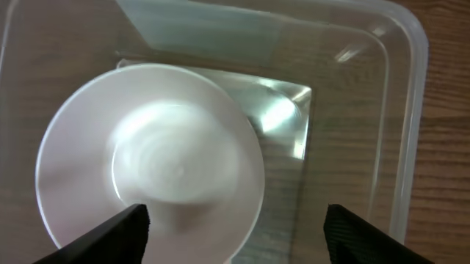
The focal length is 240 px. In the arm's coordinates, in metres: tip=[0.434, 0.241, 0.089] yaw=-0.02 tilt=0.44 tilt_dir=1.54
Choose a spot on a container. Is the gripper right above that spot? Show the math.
Container: pixel (341, 47)
Going straight down, the gripper lands at: (232, 176)
Error right in the image ≈ 0.086 m
Error up in the image ≈ 0.103 m
Image right, in the arm's axes = (cos(yaw), sin(yaw)) = (cos(-0.02), sin(-0.02)) = (1.000, -0.020)
Image up, in the arm's axes = (-sin(yaw), cos(yaw)) = (0.020, 1.000)
Move = error right × image right + error up × image up = 0.086 × (1.000, -0.020) + 0.103 × (0.020, 1.000) = (0.088, 0.101) m
Goal = tip + move = (0.434, 0.241) + (0.088, 0.101) = (0.522, 0.342) m
Length of the move = √(0.088² + 0.101²) = 0.134 m
Lined up (within 0.02 m)? 0.134 ≥ 0.02, so no
